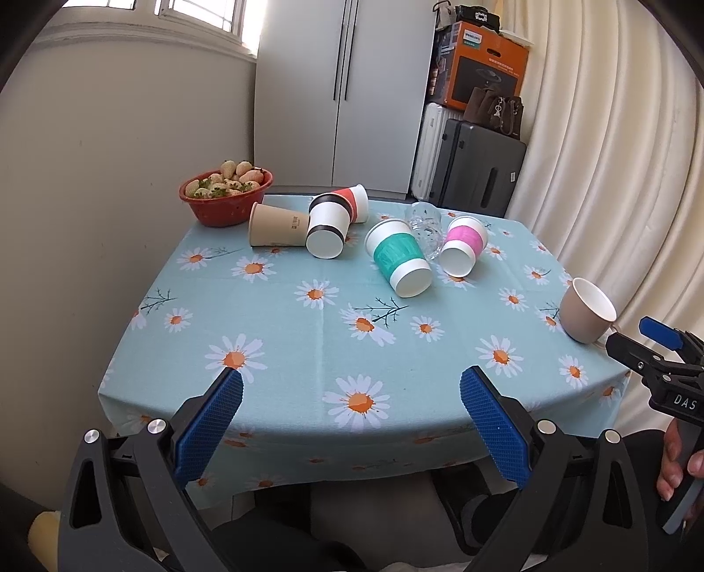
Let me know the depth of the spot at 391,274. In centimetres, please. The depth is 34.6 centimeters.
How far apart, point to point, are the spot at 440,185 and the spot at 584,337, in centimetres? 124.6 centimeters or so.
If I'm looking through this camera, how far away is the spot at 440,185, in centimetres? Approximately 135.2 centimeters.
What's the camera's distance to the spot at 212,434, in centimetres? Estimated at 7.8 centimeters.
Let me know the depth of the spot at 584,337. In centimetres, please. It's 30.4 centimeters away.
Depth to the spot at 403,63, please. In centimetres, please. Looks like 113.6 centimeters.
The spot at 360,282 or the spot at 353,172, farther from camera? The spot at 353,172.
